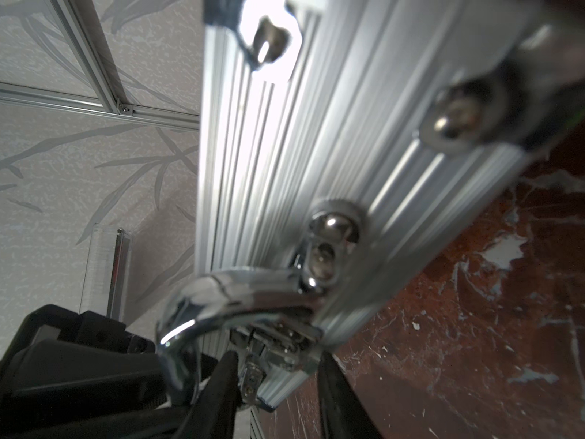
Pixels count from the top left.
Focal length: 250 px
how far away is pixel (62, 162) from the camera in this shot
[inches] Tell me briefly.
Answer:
22.7 in.
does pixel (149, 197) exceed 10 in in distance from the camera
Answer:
Yes.
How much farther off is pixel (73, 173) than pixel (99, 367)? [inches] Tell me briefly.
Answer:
About 19.1 in further away.
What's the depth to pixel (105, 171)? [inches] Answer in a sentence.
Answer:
That's 24.0 in.
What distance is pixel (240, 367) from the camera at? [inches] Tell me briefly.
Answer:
Somewhere near 4.2 in.
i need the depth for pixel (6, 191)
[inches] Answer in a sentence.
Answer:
Its depth is about 20.7 in.
